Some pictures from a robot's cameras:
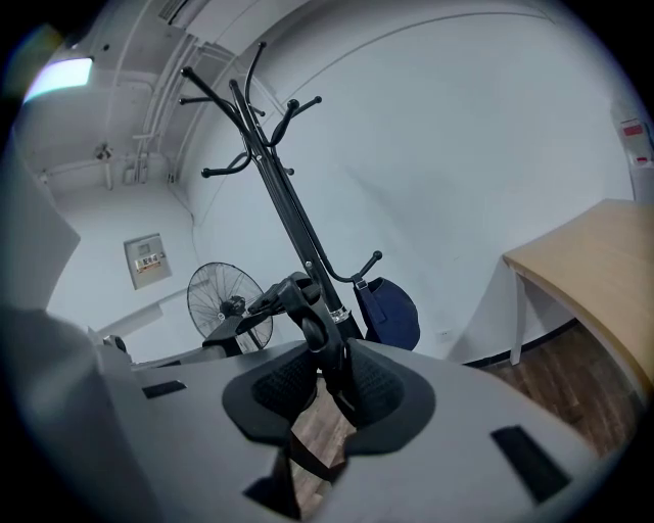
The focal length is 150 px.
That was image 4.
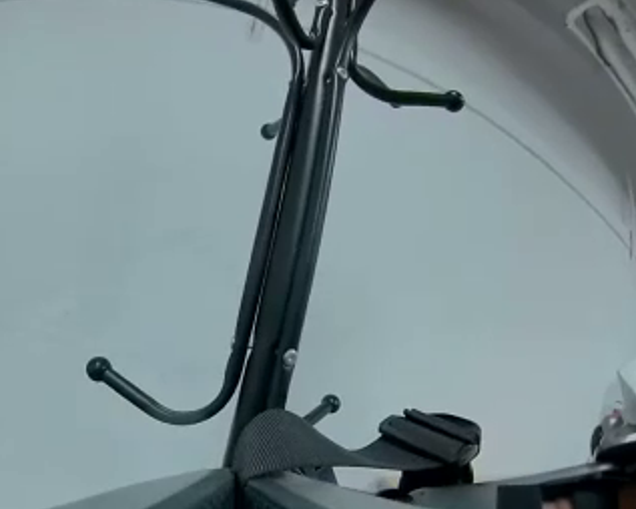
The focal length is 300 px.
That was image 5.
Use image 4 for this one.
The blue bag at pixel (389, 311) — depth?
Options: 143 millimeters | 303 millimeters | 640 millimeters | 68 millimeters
303 millimeters

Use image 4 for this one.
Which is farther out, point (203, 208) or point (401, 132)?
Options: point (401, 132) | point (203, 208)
point (203, 208)

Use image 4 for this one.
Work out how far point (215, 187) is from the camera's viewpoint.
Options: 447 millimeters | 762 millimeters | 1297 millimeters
1297 millimeters

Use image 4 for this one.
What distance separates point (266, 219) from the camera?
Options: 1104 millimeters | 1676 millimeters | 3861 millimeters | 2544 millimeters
1104 millimeters

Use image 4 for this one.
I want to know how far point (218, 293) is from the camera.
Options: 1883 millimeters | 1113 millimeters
1113 millimeters

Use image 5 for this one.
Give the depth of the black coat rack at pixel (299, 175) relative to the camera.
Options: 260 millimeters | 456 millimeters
260 millimeters

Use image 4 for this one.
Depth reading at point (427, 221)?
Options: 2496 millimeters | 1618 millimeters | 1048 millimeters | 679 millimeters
679 millimeters

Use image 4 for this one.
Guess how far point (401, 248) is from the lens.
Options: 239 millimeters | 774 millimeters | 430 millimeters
774 millimeters

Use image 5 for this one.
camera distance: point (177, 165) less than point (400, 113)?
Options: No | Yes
Yes

